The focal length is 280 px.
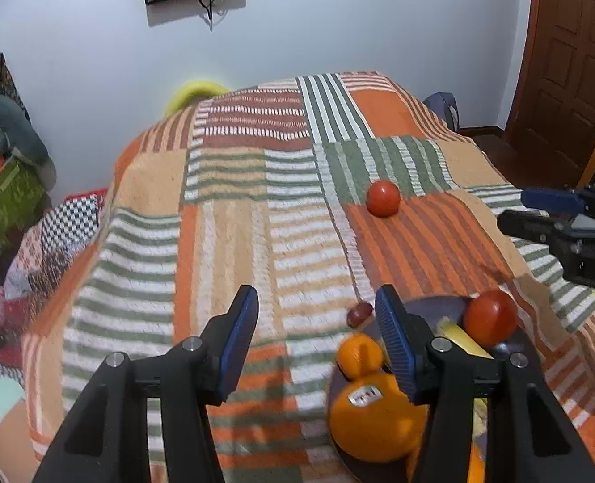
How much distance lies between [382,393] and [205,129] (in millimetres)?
426

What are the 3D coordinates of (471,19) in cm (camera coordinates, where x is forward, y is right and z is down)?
(96.5, 100.5, -129.9)

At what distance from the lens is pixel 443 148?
16.47 inches

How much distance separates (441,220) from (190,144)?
0.382 metres

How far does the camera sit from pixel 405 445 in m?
0.127

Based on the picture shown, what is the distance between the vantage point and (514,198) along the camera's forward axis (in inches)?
13.11

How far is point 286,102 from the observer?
482mm

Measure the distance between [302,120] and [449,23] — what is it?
138.4cm

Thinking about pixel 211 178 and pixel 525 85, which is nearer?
pixel 211 178

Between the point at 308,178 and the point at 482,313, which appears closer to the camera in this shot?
the point at 482,313

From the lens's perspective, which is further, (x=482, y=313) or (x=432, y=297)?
(x=432, y=297)

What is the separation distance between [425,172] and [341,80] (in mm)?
322

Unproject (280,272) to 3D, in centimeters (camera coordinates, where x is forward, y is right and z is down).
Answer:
(28.4, -1.7, 3.2)

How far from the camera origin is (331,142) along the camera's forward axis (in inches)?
16.65

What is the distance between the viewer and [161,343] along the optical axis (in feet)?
0.784

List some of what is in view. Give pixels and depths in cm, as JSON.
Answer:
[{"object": "bed", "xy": [228, 228], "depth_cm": 32.2}, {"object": "small dark red fruit", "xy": [359, 312], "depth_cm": 23.5}, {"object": "large orange", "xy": [373, 422], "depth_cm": 13.9}, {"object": "tomato", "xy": [491, 322], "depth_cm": 17.5}, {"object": "plate", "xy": [451, 306], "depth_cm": 22.5}]

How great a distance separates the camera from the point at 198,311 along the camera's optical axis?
0.262 m

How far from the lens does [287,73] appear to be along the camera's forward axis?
1082 mm
